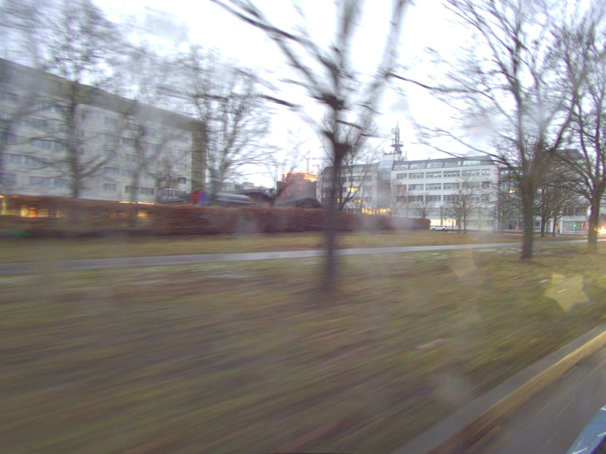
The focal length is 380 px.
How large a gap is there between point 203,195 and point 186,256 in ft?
66.2

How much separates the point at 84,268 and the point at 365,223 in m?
37.4

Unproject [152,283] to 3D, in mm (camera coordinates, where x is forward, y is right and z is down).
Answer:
(7730, -3062, 1099)

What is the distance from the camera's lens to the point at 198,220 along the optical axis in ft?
76.1

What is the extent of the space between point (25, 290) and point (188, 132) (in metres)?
4.08

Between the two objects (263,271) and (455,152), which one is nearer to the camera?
(263,271)

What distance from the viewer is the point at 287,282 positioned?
26.8 ft

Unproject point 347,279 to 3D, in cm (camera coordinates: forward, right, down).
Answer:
(855, 102, 115)

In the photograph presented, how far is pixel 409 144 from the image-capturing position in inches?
577

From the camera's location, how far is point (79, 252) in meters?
12.1

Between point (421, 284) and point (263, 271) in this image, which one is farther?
point (263, 271)

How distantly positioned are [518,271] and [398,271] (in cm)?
353

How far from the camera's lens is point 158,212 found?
20934 millimetres

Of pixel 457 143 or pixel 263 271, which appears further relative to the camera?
pixel 457 143

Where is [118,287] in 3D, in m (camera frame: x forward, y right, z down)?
(7.17, -3.46, 1.09)

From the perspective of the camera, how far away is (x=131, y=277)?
8.05 m

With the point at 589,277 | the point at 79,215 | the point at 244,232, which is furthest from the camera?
the point at 244,232

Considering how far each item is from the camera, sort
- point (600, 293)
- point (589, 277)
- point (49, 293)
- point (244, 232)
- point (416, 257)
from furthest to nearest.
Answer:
point (244, 232) → point (416, 257) → point (589, 277) → point (600, 293) → point (49, 293)

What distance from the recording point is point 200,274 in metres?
8.81

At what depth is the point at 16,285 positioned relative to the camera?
7.09 meters

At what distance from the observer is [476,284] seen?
8.21 metres

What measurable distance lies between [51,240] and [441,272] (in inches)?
631

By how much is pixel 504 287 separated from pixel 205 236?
1853cm
